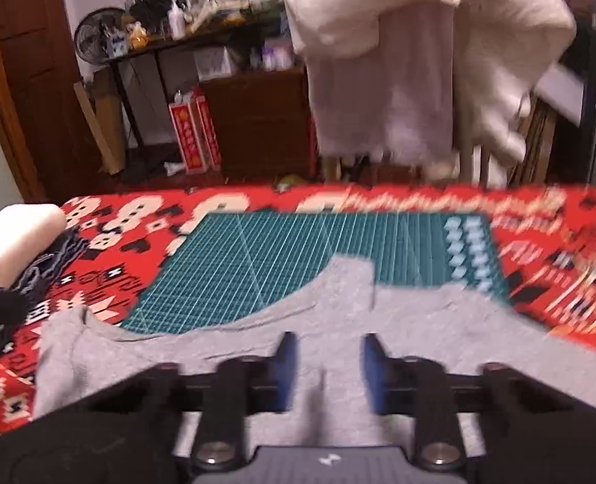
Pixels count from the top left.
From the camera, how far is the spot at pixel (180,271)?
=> About 0.347m
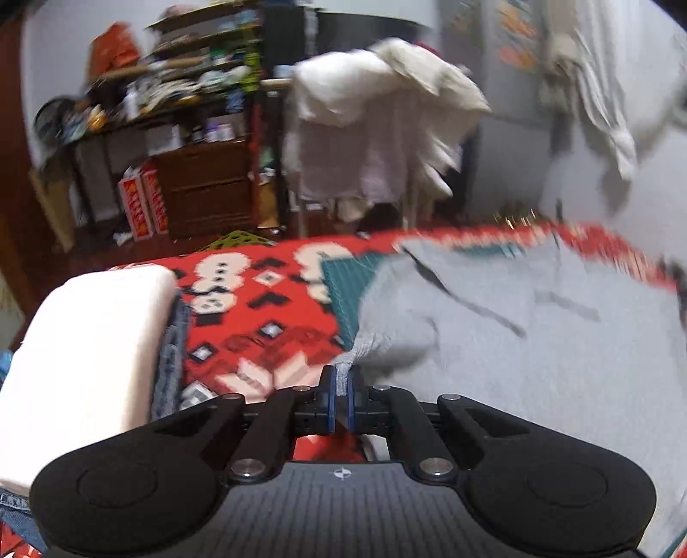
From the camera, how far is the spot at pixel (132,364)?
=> About 0.169m
